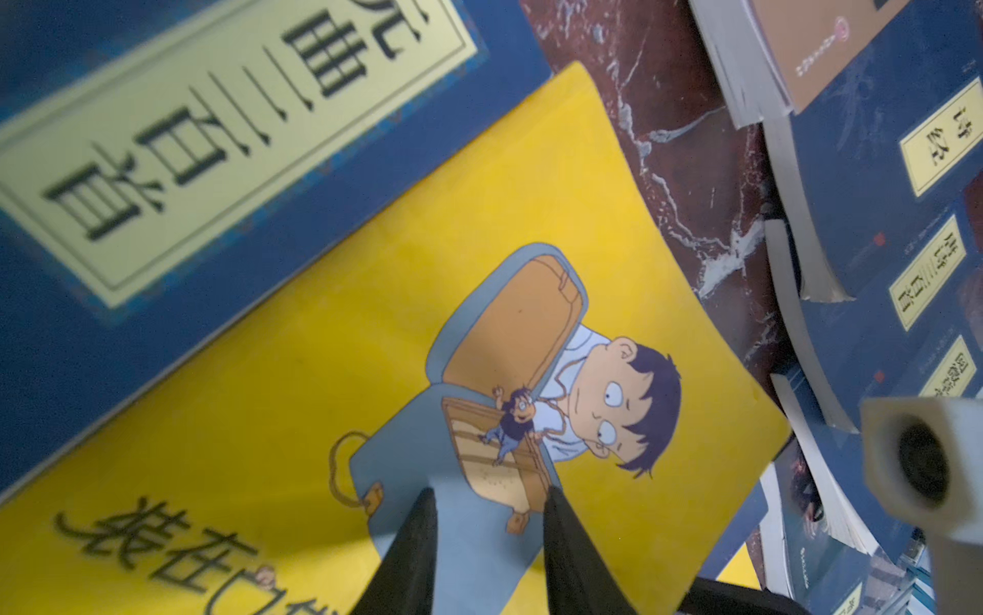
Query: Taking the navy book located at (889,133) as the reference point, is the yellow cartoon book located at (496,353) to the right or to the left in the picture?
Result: left
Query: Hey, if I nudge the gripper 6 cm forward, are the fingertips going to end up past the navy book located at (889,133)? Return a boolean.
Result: false
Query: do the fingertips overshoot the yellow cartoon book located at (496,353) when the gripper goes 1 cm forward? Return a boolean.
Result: false
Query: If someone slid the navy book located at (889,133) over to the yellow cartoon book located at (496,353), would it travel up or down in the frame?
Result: down
